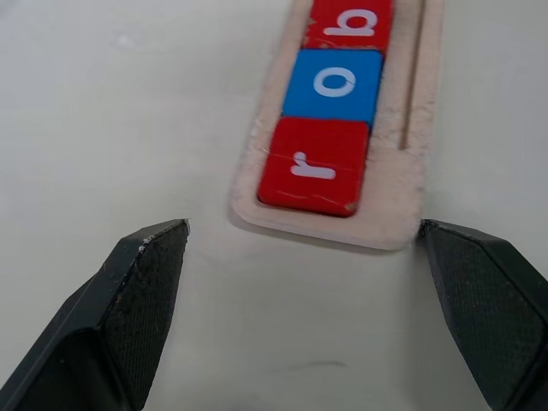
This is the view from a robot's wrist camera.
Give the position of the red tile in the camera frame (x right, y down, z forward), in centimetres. 2.5, -6.9, 12.5
